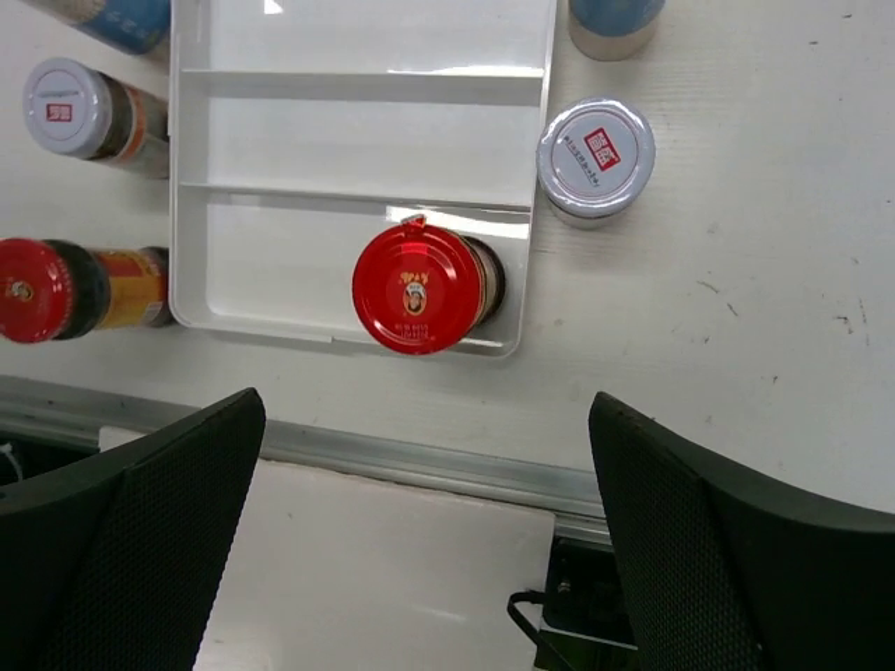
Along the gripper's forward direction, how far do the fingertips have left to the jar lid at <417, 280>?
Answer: around 112 millimetres
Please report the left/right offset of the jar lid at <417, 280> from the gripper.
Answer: 9 millimetres to the left
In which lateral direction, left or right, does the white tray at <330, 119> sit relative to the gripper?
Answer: left
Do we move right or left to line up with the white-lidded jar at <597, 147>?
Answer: right
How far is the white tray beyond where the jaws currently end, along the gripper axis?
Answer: around 305 millimetres
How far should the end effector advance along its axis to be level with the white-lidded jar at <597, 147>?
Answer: around 180 millimetres
